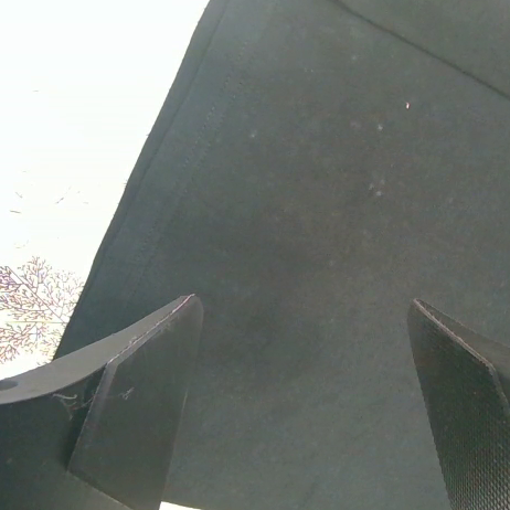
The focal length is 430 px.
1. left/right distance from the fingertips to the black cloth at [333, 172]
Right by 0.6 in
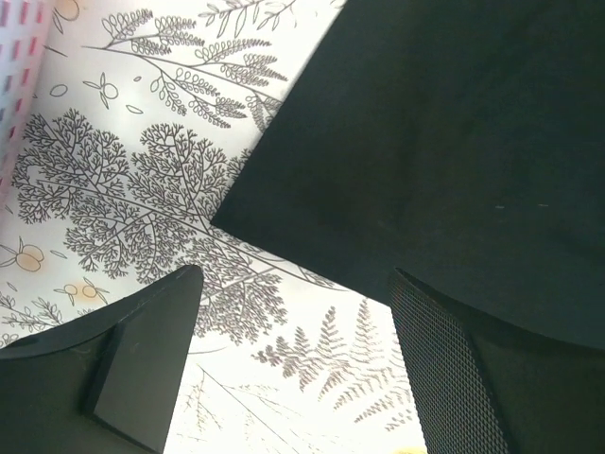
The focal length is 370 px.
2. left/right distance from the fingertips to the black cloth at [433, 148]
Right by 2.4 in
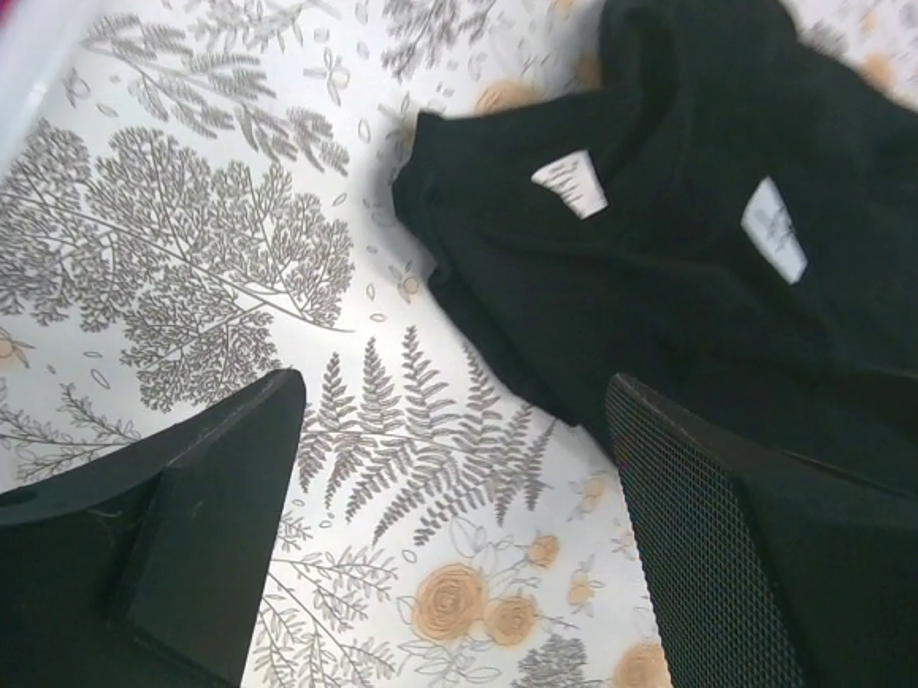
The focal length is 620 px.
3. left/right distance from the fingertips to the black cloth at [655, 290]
Right by 4.0 in
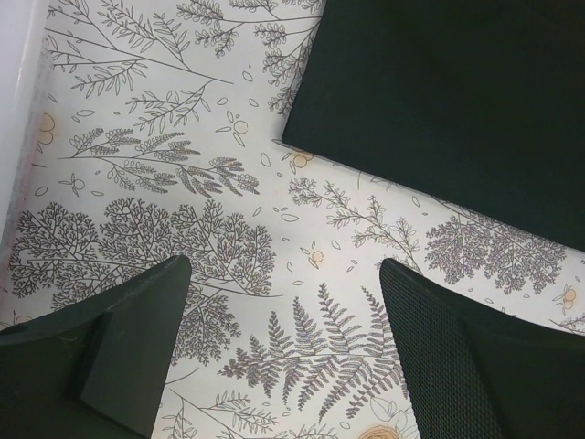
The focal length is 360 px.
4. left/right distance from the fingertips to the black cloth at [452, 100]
Right by 4.3 in
